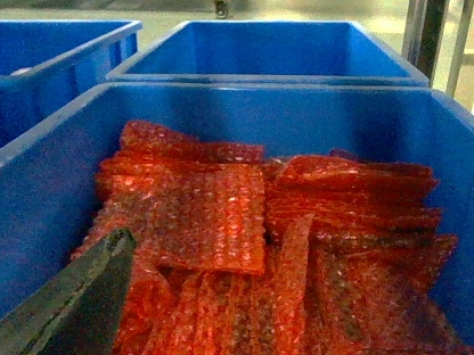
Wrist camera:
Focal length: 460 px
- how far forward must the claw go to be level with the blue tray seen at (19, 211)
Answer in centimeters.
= 15.9
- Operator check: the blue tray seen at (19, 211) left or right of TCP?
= left
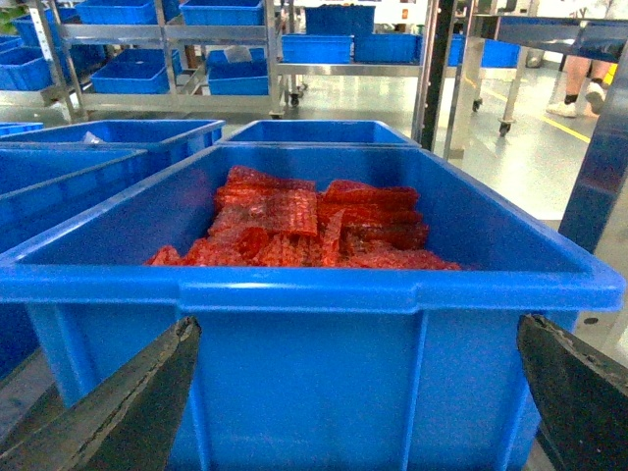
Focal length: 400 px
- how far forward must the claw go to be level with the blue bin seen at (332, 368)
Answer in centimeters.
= 8.7
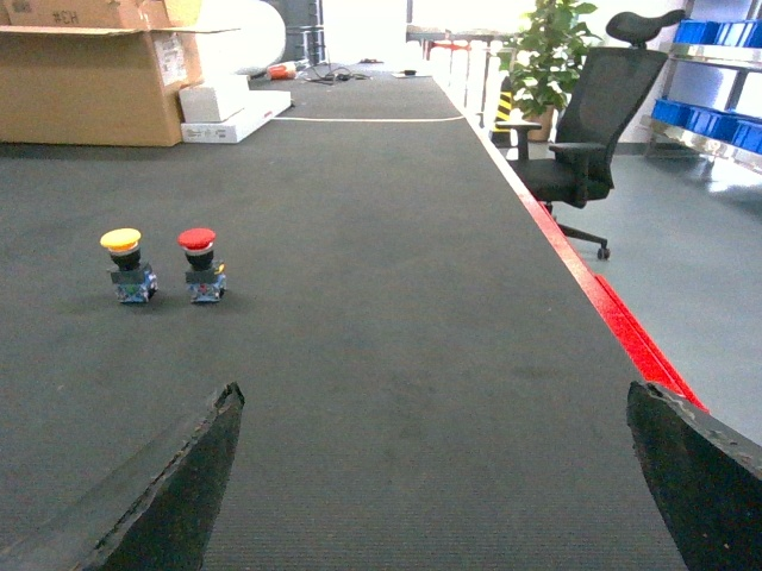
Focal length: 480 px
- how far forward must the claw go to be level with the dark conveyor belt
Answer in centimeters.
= 26.8
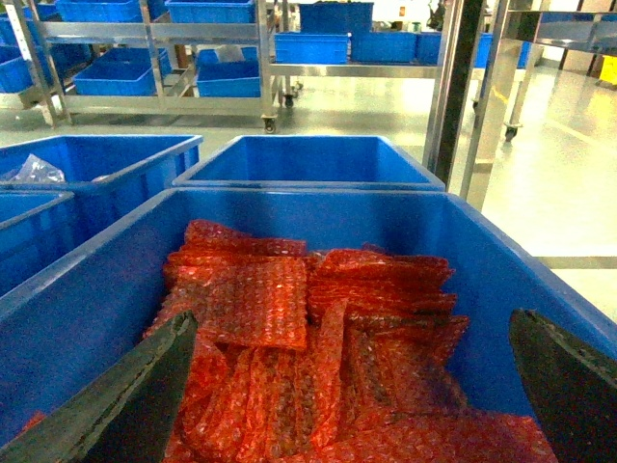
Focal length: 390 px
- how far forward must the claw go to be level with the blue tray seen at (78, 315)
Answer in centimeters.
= 13.1
